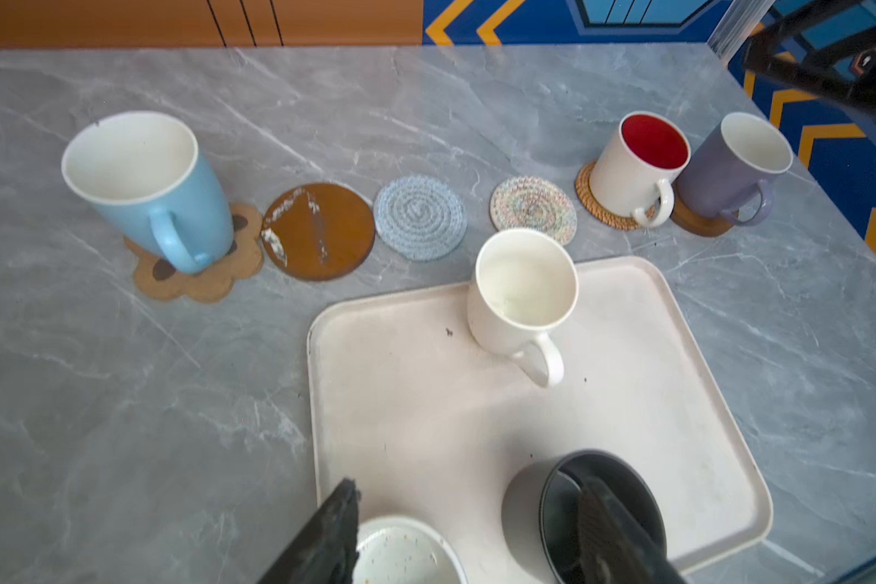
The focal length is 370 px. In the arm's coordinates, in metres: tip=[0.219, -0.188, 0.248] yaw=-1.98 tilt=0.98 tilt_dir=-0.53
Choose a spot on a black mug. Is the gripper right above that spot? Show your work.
Black mug: at (526, 516)
Spot straight below the gripper: (412, 509)
Gap right in the image ≈ 0.072 m
Gap up in the image ≈ -0.005 m
Image right, in the arm's axes = (cos(yaw), sin(yaw)) = (cos(-1.98), sin(-1.98)) = (-0.398, -0.917)
Image up, in the arm's axes = (-sin(yaw), cos(yaw)) = (0.917, -0.398)
Move = gap right × image right + gap up × image up = 0.072 × (-0.398, -0.917) + (-0.005) × (0.917, -0.398) = (-0.033, -0.064) m
Target = tip + move = (0.219, -0.188) + (-0.033, -0.064) = (0.186, -0.252) m
Length of the move = √((-0.033)² + (-0.064)²) = 0.072 m
Lined up (within 0.02 m)? 0.072 ≥ 0.02, so no
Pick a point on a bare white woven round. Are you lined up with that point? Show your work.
Bare white woven round: at (532, 208)
Spot straight below the gripper: (412, 509)
Gap right in the image ≈ 0.122 m
Gap up in the image ≈ 0.295 m
Image right, in the arm's axes = (cos(yaw), sin(yaw)) = (cos(-1.98), sin(-1.98)) = (-0.398, -0.917)
Image up, in the arm's axes = (-sin(yaw), cos(yaw)) = (0.917, -0.398)
Move = gap right × image right + gap up × image up = 0.122 × (-0.398, -0.917) + 0.295 × (0.917, -0.398) = (0.222, -0.229) m
Target = tip + move = (0.219, -0.188) + (0.222, -0.229) = (0.441, -0.417) m
Length of the move = √(0.222² + (-0.229)²) = 0.319 m
Lined up (within 0.02 m)? 0.319 ≥ 0.02, so no
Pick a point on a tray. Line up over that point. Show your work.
Tray: at (412, 413)
Spot straight below the gripper: (412, 509)
Gap right in the image ≈ -0.004 m
Gap up in the image ≈ 0.069 m
Image right, in the arm's axes = (cos(yaw), sin(yaw)) = (cos(-1.98), sin(-1.98)) = (-0.398, -0.917)
Image up, in the arm's axes = (-sin(yaw), cos(yaw)) = (0.917, -0.398)
Move = gap right × image right + gap up × image up = -0.004 × (-0.398, -0.917) + 0.069 × (0.917, -0.398) = (0.065, -0.024) m
Target = tip + move = (0.219, -0.188) + (0.065, -0.024) = (0.284, -0.212) m
Length of the move = √(0.065² + (-0.024)²) = 0.069 m
Lined up to begin with (within 0.02 m)? 0.069 ≥ 0.02, so no
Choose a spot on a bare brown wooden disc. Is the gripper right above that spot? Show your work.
Bare brown wooden disc: at (321, 232)
Spot straight below the gripper: (412, 509)
Gap right in the image ≈ -0.108 m
Gap up in the image ≈ 0.232 m
Image right, in the arm's axes = (cos(yaw), sin(yaw)) = (cos(-1.98), sin(-1.98)) = (-0.398, -0.917)
Image up, in the arm's axes = (-sin(yaw), cos(yaw)) = (0.917, -0.398)
Move = gap right × image right + gap up × image up = -0.108 × (-0.398, -0.917) + 0.232 × (0.917, -0.398) = (0.256, 0.007) m
Target = tip + move = (0.219, -0.188) + (0.256, 0.007) = (0.475, -0.181) m
Length of the move = √(0.256² + 0.007²) = 0.256 m
Lined up (within 0.02 m)? 0.256 ≥ 0.02, so no
